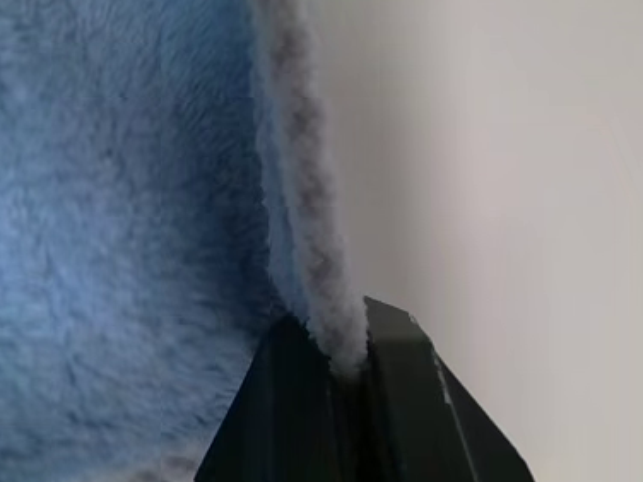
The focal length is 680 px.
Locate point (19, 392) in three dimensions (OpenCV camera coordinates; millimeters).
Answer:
(-38, 19, 82)

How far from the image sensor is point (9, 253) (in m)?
0.09

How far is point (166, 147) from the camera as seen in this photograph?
0.311 ft

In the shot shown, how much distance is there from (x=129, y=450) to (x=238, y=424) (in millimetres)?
26

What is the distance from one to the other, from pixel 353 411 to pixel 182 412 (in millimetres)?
27

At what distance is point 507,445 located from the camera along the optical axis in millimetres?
69

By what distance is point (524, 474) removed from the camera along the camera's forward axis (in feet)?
0.22

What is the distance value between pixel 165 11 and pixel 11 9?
0.069 feet

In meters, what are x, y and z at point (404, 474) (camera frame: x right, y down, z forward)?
(0.008, 0.021, 0.062)

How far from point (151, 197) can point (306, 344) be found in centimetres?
3.4

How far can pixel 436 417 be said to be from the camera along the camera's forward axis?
0.222ft

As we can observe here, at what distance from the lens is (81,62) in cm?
9.4

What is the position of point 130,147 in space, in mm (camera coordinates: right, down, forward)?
(-26, -13, 94)

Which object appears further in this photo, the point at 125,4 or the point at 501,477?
the point at 125,4

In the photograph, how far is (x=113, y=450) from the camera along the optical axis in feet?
0.28

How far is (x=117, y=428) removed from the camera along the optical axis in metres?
0.09

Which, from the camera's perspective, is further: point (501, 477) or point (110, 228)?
point (110, 228)

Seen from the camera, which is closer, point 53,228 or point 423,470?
point 423,470

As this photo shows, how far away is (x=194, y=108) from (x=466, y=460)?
6.0 cm

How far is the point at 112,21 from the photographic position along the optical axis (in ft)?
0.32
